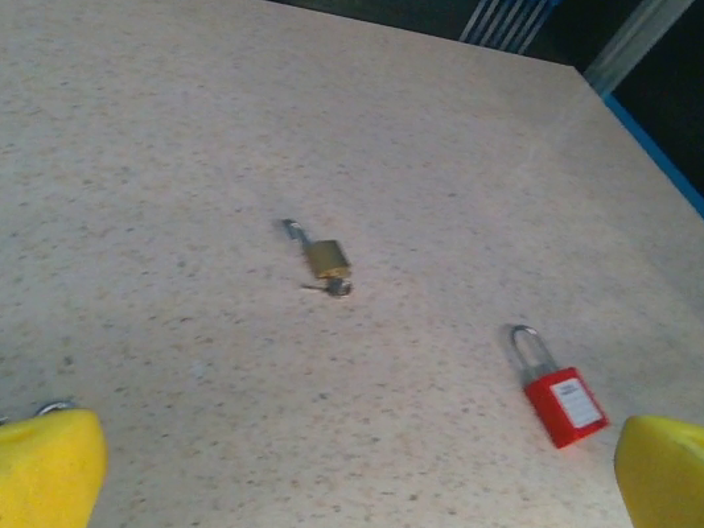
Q1. Listing the small brass padlock at (329,264) and the red padlock at (569,412) by position from left to right, someone accidentally reversed the order. Which ended up first, the red padlock at (569,412) or the small brass padlock at (329,264)?
A1. the red padlock

Q2. Which way, right or left, would the red padlock at (569,412) travel in the picture if someone kicked it straight at the small brass padlock at (329,264)?
A2. left

Q3. Reading the photo row by row from the top, which of the red padlock at (569,412) or the small brass padlock at (329,264) would you reach first?
A3. the small brass padlock

